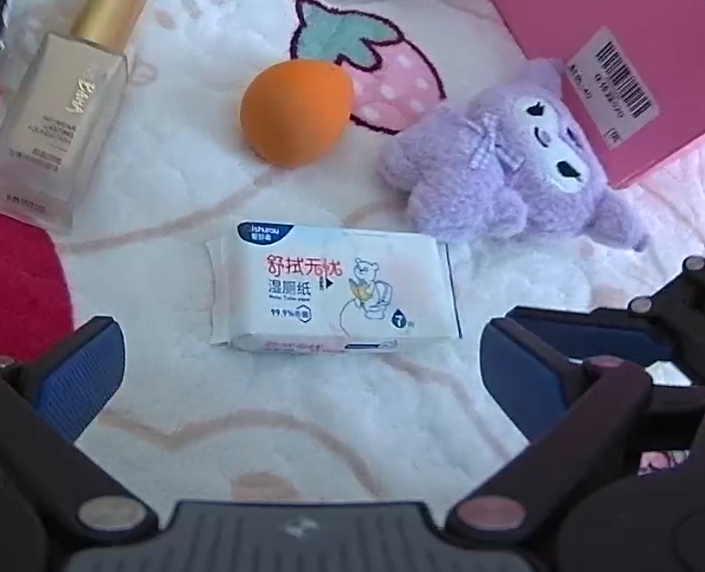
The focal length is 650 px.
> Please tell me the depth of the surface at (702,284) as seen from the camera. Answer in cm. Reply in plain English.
The camera is separated from the surface at (702,284) by 19.2 cm.
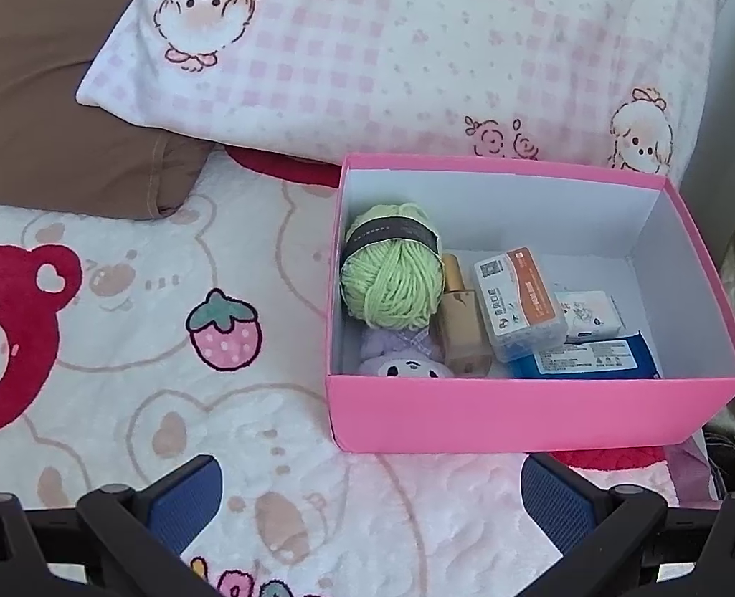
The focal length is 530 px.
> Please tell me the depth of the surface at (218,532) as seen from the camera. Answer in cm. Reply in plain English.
The camera is separated from the surface at (218,532) by 32.6 cm.
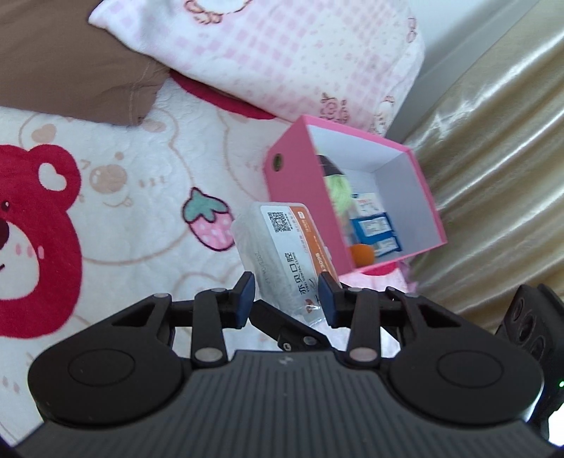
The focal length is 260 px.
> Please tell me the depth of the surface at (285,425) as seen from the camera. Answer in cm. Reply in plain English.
The camera is separated from the surface at (285,425) by 3.9 cm.
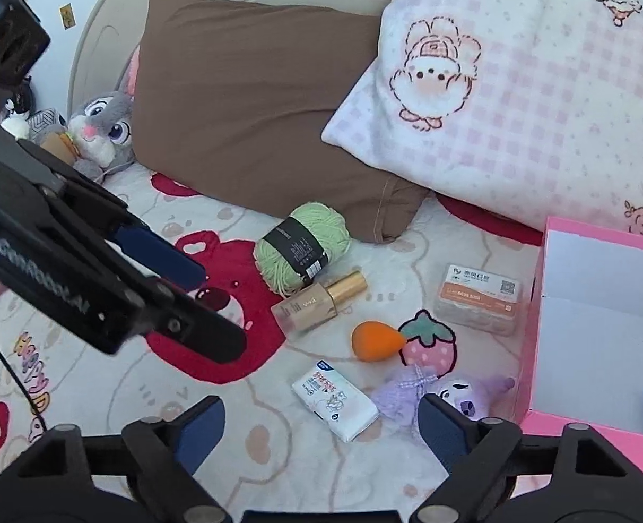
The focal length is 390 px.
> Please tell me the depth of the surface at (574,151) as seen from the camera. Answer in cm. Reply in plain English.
The camera is separated from the surface at (574,151) by 38.6 cm.
